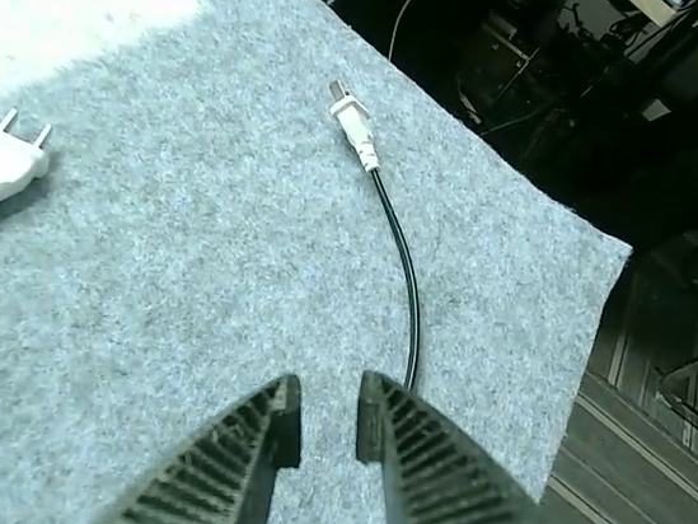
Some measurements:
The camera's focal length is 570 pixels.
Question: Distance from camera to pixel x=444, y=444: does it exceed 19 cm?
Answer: no

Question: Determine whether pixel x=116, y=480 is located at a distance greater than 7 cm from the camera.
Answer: yes

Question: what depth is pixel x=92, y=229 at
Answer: about 21.8 cm

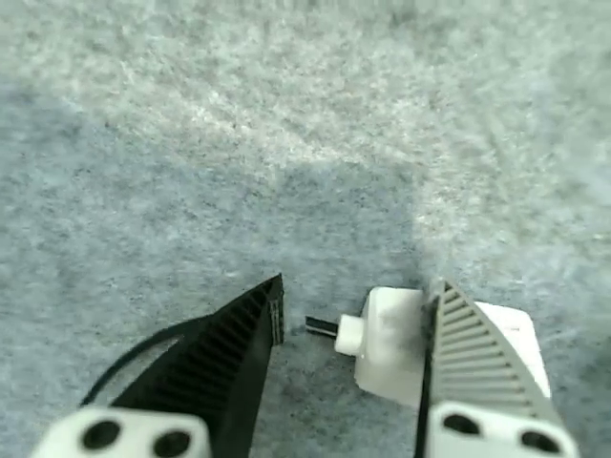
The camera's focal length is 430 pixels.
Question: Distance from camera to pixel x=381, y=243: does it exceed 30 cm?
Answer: no

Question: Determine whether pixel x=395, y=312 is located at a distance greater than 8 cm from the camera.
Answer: yes

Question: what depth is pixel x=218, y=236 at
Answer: about 12.7 cm

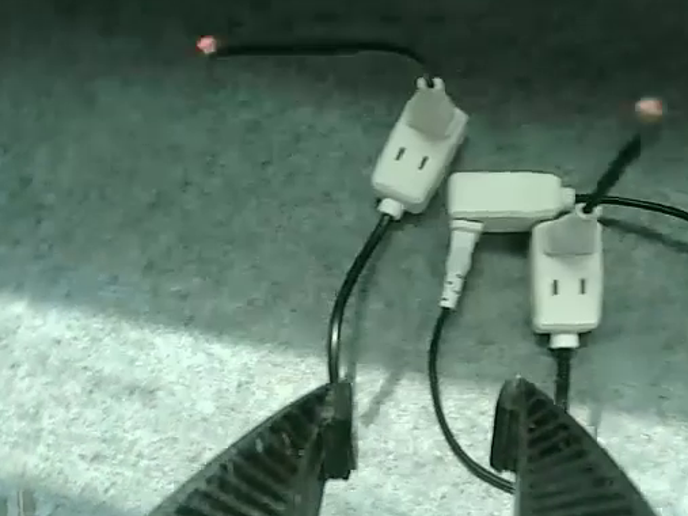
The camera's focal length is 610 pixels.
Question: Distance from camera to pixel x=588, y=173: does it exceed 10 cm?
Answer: yes

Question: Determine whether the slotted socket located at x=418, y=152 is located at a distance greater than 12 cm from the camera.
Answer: yes

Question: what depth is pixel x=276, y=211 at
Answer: about 30.1 cm

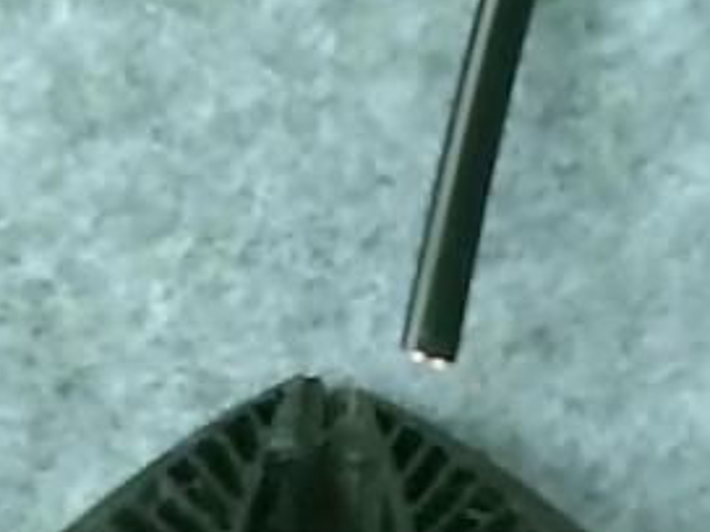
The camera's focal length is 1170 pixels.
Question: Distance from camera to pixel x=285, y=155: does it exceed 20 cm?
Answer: no

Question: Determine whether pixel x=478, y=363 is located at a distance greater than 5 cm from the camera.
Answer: yes

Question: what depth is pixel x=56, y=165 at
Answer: about 12.6 cm

